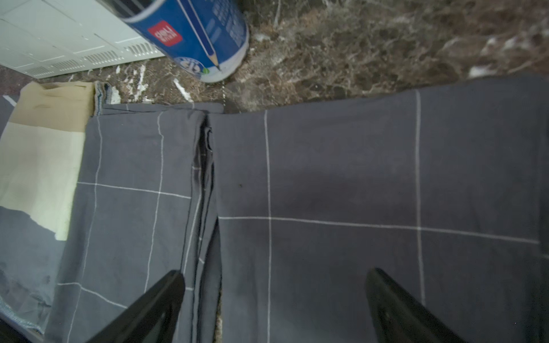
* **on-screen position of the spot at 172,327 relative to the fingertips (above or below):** below
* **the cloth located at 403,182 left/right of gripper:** right
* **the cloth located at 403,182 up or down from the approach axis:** up
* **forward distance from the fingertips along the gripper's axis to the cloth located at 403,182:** 4 centimetres
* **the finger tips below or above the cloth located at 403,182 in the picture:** below
